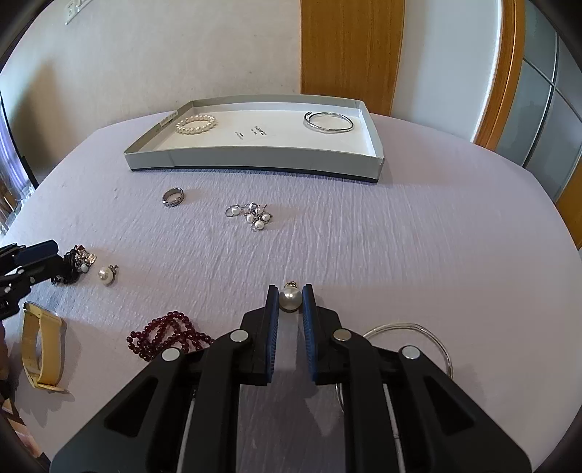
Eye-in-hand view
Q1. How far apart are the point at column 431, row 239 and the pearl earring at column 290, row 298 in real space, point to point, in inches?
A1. 4.8 inches

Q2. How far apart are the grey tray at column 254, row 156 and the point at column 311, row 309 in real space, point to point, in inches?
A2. 6.0 inches

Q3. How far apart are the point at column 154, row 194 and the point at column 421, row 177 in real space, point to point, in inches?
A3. 11.1 inches

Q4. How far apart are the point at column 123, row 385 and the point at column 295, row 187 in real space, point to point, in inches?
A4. 8.0 inches

